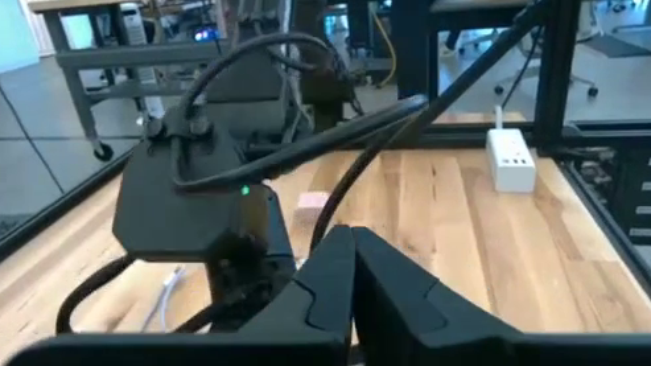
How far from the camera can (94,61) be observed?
2.693 m

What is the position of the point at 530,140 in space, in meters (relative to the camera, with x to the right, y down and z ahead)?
(0.324, -0.067, 0.681)

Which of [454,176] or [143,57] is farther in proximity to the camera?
[143,57]

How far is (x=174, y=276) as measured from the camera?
471mm

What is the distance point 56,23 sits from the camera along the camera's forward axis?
257.3 cm

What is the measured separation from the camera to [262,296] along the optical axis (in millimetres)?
255

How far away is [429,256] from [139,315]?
310 mm

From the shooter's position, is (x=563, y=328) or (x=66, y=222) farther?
(x=66, y=222)

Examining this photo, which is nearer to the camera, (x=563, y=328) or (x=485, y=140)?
(x=563, y=328)

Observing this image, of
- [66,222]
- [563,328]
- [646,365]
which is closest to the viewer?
[646,365]

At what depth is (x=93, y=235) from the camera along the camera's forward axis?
1.872 feet

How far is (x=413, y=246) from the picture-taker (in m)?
0.492

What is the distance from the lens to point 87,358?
0.034 meters

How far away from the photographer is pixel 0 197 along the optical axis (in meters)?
2.515

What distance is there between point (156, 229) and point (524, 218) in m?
0.446

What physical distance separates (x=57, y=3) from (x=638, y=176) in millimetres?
2960

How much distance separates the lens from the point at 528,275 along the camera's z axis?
430 millimetres

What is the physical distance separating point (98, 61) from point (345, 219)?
107.64 inches

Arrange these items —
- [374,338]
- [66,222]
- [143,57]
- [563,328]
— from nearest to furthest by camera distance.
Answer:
1. [374,338]
2. [563,328]
3. [66,222]
4. [143,57]

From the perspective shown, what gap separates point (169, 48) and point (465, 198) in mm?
2543

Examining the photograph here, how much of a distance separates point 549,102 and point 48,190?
2.785m

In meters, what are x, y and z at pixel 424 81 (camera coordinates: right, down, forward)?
(0.243, -0.251, 1.052)

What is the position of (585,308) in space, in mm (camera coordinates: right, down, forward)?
(231, 112, 385)
